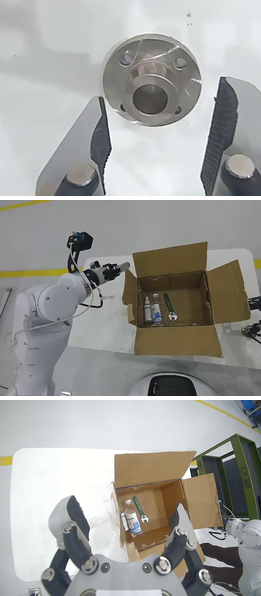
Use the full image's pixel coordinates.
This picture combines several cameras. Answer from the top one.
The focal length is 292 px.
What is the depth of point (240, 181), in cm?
8.1
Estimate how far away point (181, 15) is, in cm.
15.1
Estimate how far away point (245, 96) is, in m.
0.106
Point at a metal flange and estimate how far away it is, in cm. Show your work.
Location: (151, 80)
Endpoints: (101, 80), (201, 80)
Apparent size = 201 - 101 = 100 px
Actual size ≈ 5.6 cm
Distance = focal length * actual size / apparent size = 292 * 5.6 / 100 = 16.4 cm
